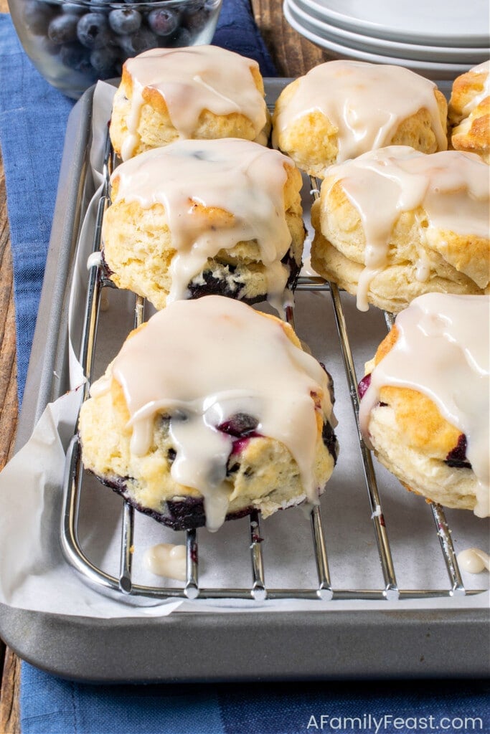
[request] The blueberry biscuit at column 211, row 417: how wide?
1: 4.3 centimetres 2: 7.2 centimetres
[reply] 2: 7.2 centimetres
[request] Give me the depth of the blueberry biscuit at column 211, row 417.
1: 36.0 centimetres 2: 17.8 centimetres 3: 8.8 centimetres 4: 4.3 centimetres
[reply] 1: 36.0 centimetres
